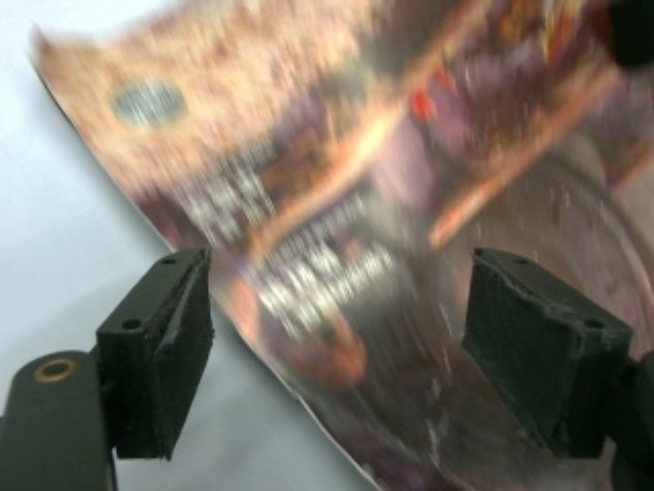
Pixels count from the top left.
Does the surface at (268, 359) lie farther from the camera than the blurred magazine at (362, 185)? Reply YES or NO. NO
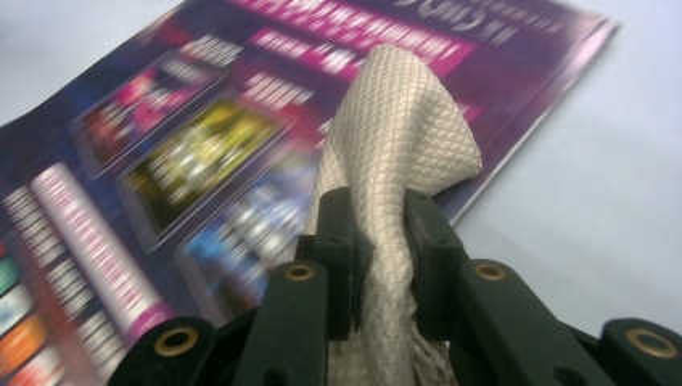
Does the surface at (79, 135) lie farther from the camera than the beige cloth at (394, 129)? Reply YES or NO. YES
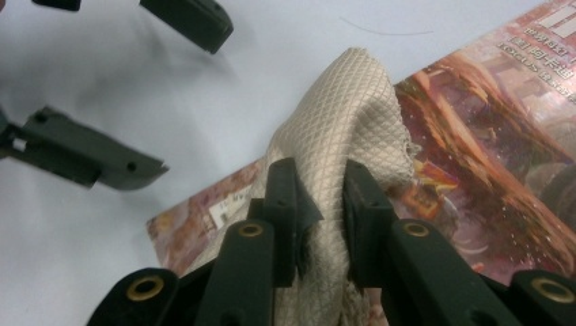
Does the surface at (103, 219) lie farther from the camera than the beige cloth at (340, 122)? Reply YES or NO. YES
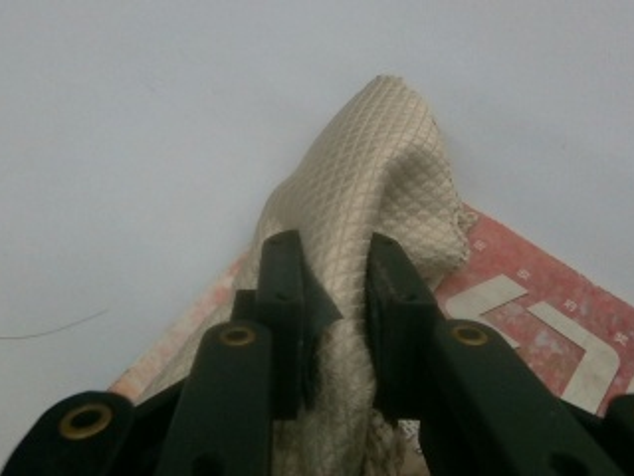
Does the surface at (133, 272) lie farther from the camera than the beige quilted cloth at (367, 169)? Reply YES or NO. YES
